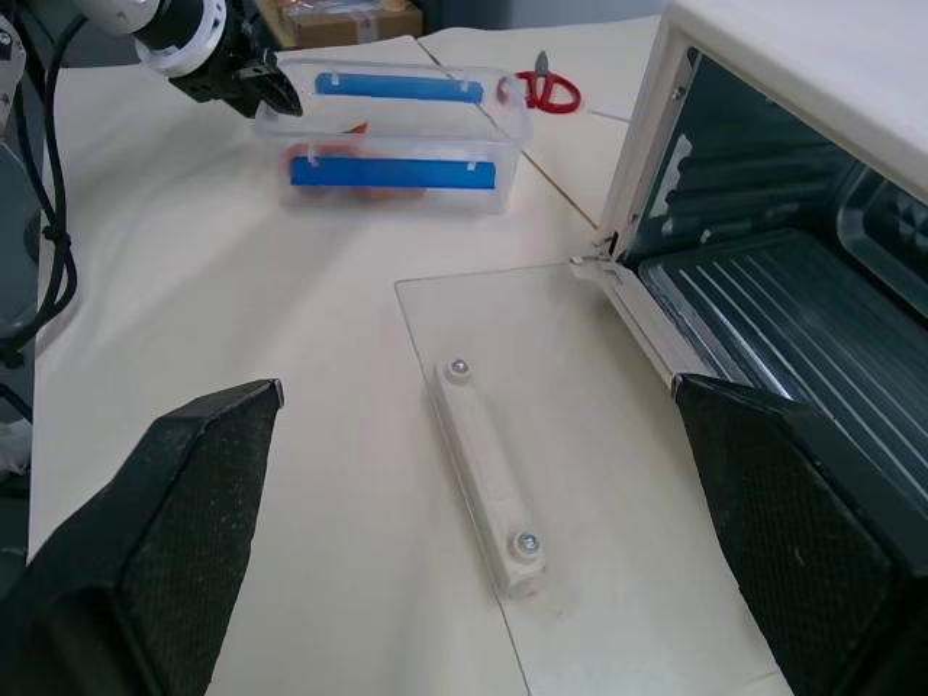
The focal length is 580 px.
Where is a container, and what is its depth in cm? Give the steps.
Pixel: (440, 158)
Endpoints: (255, 128), (523, 143)
Apparent size = √((523 - 255)² + (143 - 128)²) = 268 px
Physical size ≈ 18.8 cm
Distance from the camera = focal length × physical size / apparent size = 580 × 18.8 / 268 = 40.7 cm
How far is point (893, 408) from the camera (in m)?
0.301
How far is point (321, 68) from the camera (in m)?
0.461
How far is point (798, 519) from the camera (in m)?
0.068
